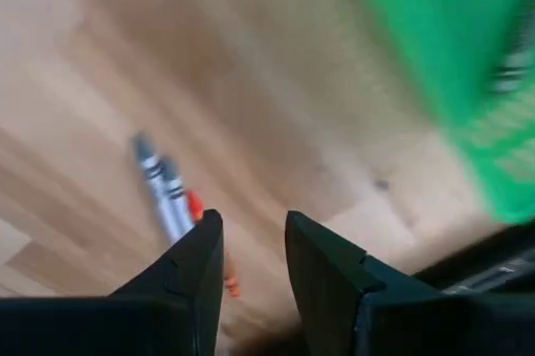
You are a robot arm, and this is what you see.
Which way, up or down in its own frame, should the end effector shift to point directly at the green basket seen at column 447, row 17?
up

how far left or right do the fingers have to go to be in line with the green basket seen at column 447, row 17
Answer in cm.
right by 8.7 cm

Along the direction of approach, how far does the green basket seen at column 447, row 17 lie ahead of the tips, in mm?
approximately 67 mm

